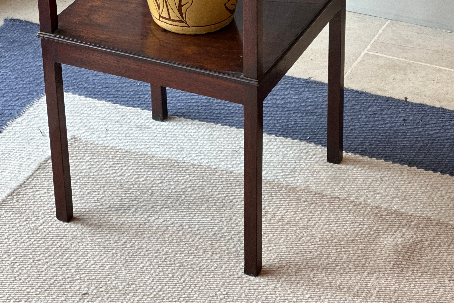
The lower shelf of table has a depth from the camera of 1.99 meters.
